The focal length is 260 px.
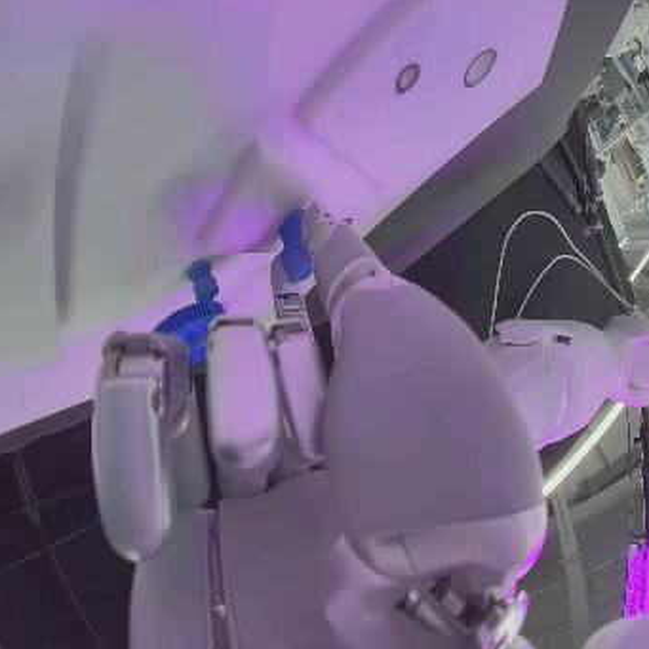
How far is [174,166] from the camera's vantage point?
72mm

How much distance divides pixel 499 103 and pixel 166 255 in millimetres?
223

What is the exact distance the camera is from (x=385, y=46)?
0.066 metres

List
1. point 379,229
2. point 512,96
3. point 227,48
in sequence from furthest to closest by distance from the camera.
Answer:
point 379,229 > point 512,96 > point 227,48

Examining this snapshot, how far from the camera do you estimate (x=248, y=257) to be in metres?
0.158

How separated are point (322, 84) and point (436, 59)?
0.166 feet

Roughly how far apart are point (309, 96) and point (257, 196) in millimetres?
42

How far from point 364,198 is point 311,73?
0.330 feet

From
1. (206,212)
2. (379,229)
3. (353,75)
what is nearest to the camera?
(353,75)

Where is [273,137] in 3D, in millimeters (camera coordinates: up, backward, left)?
(56, -87, 21)

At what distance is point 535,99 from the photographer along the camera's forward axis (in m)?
0.148

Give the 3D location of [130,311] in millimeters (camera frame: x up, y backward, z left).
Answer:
(5, -119, 106)

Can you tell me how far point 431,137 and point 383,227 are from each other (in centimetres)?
11.9

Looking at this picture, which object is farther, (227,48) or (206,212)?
(206,212)

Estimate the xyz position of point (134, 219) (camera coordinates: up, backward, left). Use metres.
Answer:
(0.030, -0.077, 0.071)

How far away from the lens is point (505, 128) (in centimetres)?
17.9

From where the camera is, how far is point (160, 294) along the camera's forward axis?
12.8 centimetres

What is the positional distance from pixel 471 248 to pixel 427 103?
0.609 meters

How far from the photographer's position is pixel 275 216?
12.6cm

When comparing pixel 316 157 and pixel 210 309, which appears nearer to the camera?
pixel 316 157

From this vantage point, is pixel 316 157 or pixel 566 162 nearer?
pixel 316 157

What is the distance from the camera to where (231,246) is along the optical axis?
124 millimetres

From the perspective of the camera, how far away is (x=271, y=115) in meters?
0.078
